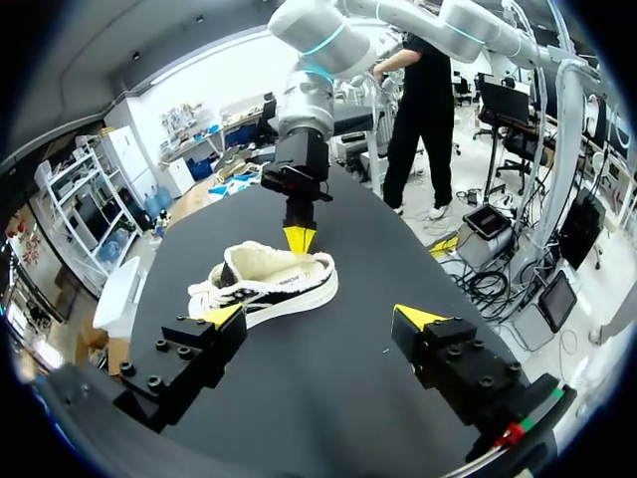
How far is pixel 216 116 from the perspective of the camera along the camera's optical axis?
343.8 centimetres

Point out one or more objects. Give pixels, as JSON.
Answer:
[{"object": "shoe", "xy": [267, 283]}]

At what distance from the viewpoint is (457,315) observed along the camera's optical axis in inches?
9.17

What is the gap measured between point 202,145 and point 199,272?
4268 millimetres

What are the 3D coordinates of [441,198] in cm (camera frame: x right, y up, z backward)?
(91.7, 27.0, -139.7)

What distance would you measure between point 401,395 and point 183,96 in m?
5.039

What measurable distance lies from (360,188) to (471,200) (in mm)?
1534

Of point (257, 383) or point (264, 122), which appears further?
point (264, 122)

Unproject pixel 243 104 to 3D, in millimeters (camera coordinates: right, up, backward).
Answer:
(-1542, 2601, -3422)

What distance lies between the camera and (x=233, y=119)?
135.40 inches

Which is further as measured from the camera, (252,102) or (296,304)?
(252,102)

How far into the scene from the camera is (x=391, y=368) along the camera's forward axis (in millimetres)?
210

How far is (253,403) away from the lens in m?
0.204

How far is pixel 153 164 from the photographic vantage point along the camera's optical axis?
311.5cm

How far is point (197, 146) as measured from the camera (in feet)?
11.674

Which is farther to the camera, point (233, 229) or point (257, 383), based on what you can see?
point (233, 229)

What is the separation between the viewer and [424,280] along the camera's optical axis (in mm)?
289

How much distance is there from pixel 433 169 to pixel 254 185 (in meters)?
1.204
